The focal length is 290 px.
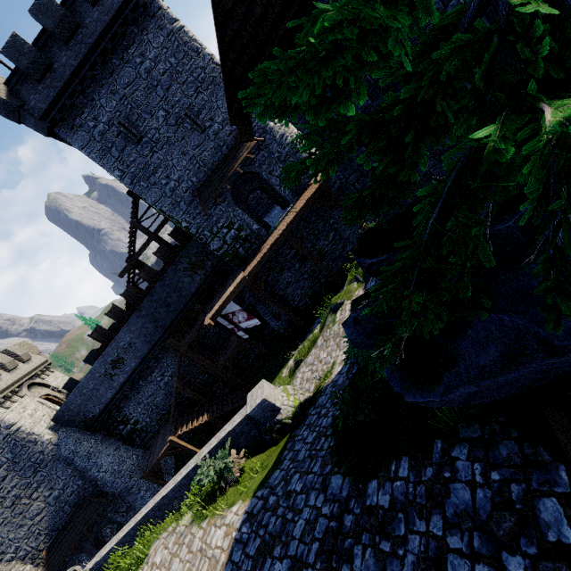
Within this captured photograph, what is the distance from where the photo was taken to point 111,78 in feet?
55.4

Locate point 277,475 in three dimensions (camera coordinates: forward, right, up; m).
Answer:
(8.14, -0.22, -5.43)

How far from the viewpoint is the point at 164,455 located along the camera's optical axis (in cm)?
1930

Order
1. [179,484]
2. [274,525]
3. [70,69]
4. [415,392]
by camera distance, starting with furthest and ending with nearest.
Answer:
[70,69] > [179,484] > [274,525] > [415,392]

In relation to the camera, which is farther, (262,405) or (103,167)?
(103,167)

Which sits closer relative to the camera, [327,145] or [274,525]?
[327,145]

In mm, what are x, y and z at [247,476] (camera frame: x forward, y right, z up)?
(9531, -1266, -6389)

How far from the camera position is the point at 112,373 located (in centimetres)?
2217

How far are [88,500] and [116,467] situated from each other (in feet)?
9.47

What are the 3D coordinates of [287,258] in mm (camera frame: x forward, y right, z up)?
(21094, 165, 2010)

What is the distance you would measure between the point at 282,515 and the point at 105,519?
23.8 meters

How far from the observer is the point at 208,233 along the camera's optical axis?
66.1 ft

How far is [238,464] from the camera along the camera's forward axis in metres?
10.7

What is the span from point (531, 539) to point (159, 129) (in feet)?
73.1

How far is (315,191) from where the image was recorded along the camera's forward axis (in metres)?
18.1

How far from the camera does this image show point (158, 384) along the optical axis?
23.7m

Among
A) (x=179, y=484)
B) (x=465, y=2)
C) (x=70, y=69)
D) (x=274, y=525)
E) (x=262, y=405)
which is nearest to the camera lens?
(x=465, y=2)

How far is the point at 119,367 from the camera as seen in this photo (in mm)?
22219

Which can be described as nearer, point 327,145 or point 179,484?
point 327,145

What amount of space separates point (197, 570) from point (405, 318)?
9.70 m

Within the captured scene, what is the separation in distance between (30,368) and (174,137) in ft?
77.8

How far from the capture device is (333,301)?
14.8 meters

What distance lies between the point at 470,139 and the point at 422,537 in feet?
17.4
